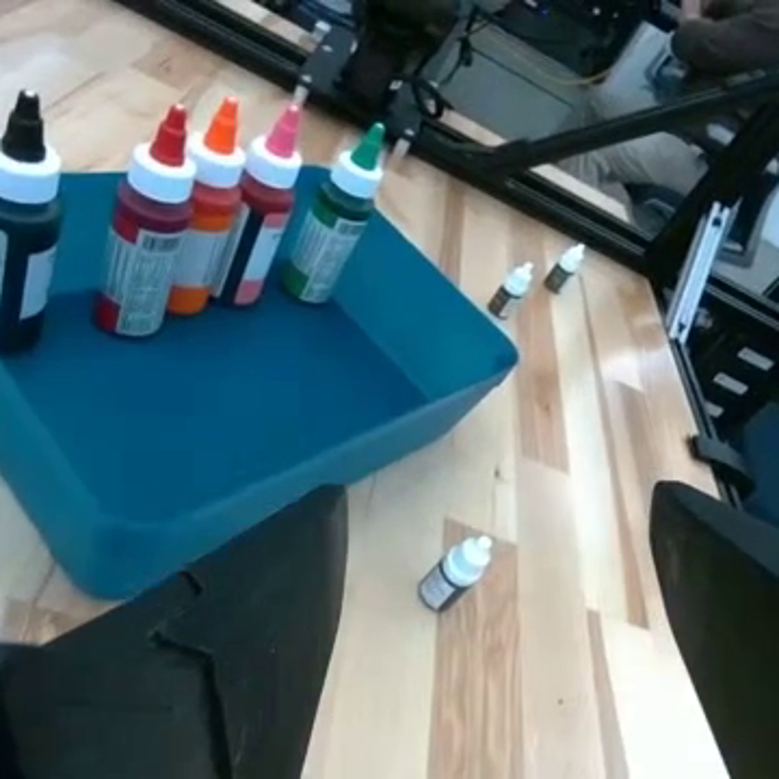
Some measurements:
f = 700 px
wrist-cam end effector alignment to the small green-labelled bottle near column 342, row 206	Left by 69 mm, up by 20 mm
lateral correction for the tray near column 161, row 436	Left
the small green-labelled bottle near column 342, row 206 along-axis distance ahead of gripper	325 mm
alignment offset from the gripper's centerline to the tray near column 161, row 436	Left by 145 mm, down by 76 mm
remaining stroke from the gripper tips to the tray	211 mm
